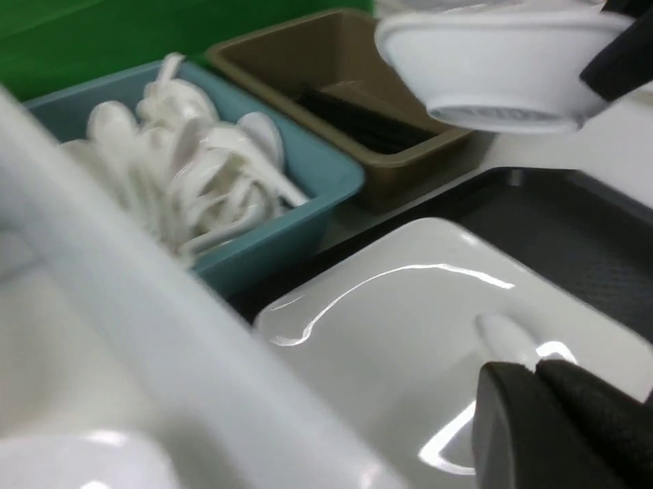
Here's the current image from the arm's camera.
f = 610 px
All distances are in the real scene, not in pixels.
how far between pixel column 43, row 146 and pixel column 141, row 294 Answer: 15.3 cm
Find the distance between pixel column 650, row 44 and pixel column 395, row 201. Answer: 38.3 cm
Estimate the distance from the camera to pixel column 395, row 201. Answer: 61.1 cm
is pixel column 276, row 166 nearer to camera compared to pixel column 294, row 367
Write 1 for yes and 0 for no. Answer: 0
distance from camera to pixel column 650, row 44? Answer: 23.2 cm
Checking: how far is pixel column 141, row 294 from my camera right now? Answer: 37.0 cm
